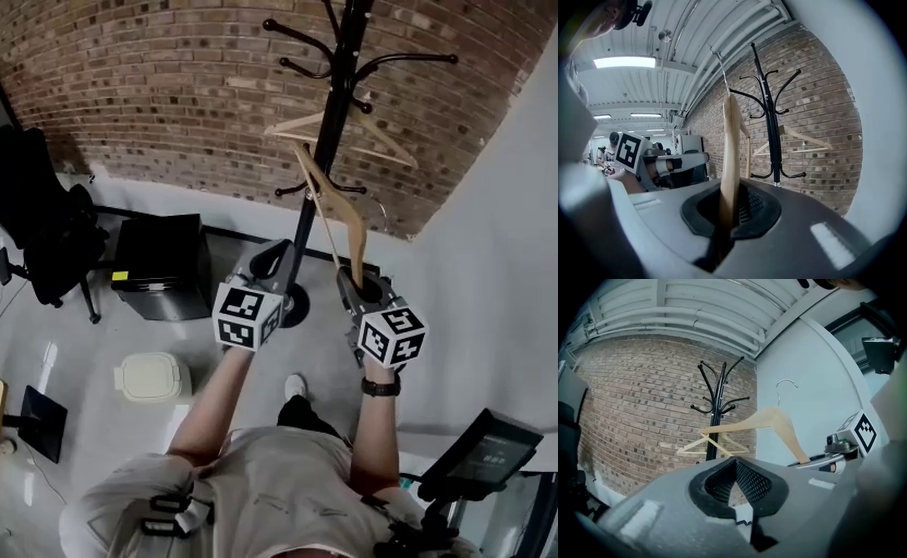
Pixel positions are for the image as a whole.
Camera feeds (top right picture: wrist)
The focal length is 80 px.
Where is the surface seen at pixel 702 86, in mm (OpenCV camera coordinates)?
(-685, -1119, 1549)

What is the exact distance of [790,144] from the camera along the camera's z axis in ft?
2.143

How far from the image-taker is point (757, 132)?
905 millimetres

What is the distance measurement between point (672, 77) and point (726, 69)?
133.9 cm

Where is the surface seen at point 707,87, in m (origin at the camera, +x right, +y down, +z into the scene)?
(-0.604, -1.142, 1.641)

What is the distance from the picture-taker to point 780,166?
0.360 metres

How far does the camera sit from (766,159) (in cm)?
83.8

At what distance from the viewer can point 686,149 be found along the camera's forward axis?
1.730 metres

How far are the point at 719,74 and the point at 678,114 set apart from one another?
8.119ft

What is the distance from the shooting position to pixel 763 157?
86.7 centimetres

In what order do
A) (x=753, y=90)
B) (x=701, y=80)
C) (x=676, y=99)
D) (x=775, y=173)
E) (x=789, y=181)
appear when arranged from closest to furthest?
(x=775, y=173) → (x=789, y=181) → (x=753, y=90) → (x=701, y=80) → (x=676, y=99)

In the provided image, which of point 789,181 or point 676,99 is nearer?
point 789,181

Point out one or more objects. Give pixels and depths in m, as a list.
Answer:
- rack (772, 128): 0.374 m

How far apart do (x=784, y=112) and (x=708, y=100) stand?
1742 millimetres

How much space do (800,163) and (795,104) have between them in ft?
1.705

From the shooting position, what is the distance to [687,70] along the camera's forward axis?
4.003ft

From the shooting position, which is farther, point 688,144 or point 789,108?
point 688,144

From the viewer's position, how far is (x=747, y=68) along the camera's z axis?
91.3 centimetres
